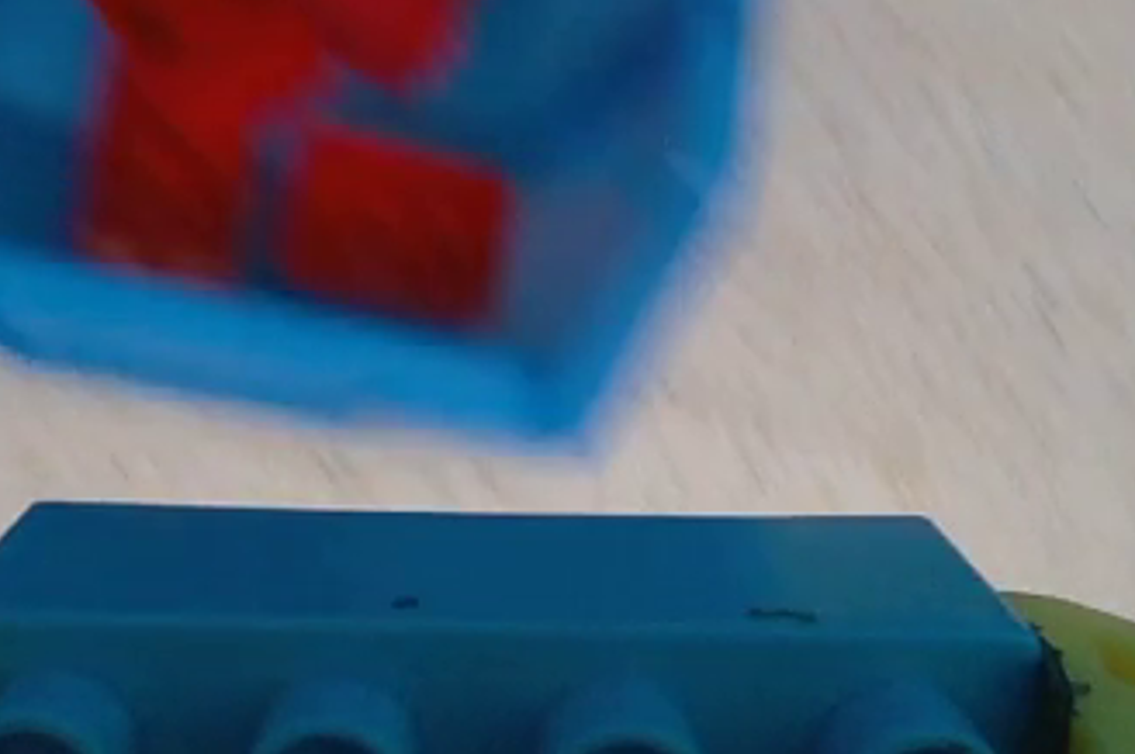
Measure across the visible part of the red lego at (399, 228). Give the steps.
Actual size ≈ 4.7 cm
Edges: (285, 200), (503, 255)
Size in pixels = √((503 - 285)² + (255 - 200)²) = 225 px
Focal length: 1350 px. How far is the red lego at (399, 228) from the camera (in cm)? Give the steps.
Depth = focal length · actual size / size in pixels = 1350 · 4.7 / 225 = 28.2 cm
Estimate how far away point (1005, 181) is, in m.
0.358
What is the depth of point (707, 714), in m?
0.078
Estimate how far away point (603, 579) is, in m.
0.086
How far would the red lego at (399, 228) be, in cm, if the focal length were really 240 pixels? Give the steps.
Depth = focal length · actual size / size in pixels = 240 · 4.7 / 225 = 5.0 cm
